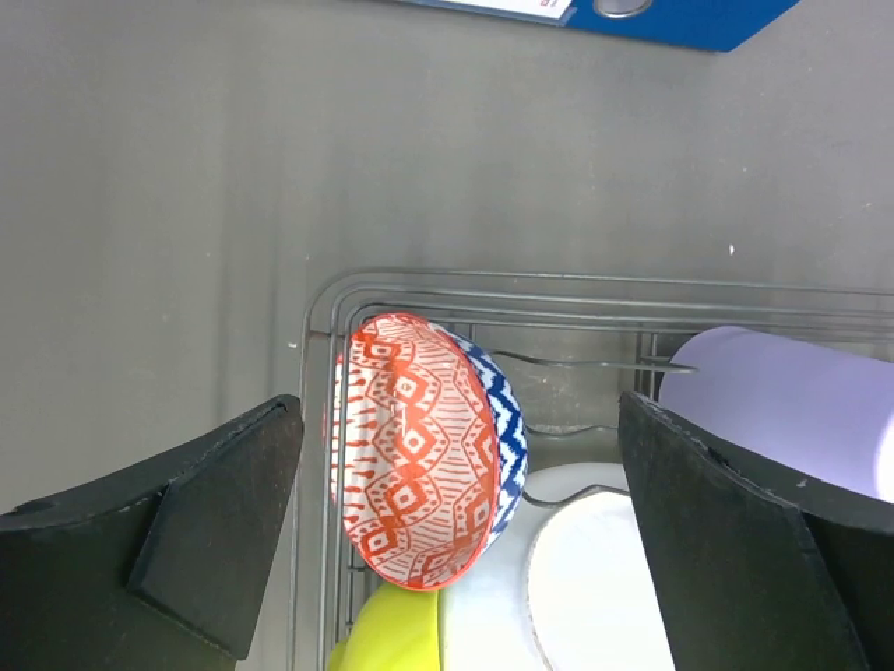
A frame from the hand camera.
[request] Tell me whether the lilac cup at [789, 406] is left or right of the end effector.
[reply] Right.
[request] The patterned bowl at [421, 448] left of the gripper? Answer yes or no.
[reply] Yes.
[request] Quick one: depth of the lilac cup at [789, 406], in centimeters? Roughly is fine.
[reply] Around 23cm.
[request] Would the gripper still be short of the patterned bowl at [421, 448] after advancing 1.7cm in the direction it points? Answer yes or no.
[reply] Yes.
